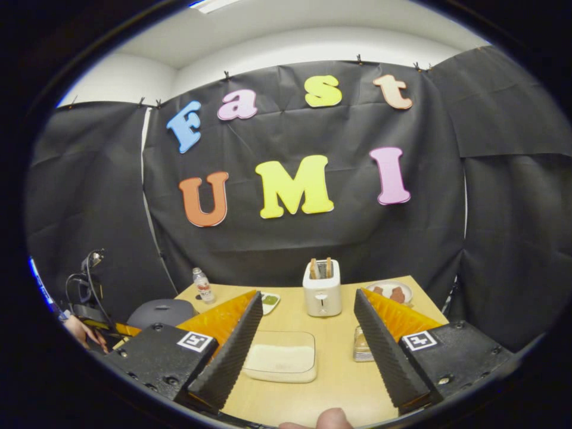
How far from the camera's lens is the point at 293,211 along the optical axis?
0.913 m

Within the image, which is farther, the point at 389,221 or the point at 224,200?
the point at 224,200

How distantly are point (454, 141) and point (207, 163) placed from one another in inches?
54.96

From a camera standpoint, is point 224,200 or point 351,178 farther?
point 224,200

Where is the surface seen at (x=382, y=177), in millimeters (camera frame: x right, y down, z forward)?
(451, -200, 799)

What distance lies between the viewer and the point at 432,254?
0.763m

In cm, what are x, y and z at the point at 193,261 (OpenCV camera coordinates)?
(-55.0, 30.4, 99.4)

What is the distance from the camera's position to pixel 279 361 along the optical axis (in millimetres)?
372

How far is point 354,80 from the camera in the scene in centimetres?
78.1

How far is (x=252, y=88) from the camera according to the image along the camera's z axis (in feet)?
2.882

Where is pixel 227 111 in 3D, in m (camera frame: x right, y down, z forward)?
(-0.352, -0.664, 0.907)

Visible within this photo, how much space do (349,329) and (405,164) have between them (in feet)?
2.779

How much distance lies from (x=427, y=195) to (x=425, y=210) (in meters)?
0.090

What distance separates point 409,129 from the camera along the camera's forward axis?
2.411 ft

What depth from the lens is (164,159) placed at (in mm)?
945

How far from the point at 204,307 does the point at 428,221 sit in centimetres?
116.3

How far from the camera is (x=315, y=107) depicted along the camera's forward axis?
0.844 meters

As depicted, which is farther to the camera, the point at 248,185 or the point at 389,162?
the point at 248,185

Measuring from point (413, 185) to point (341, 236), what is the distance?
0.467 metres

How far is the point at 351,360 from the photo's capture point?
339 millimetres

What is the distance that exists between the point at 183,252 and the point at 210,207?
36.4cm
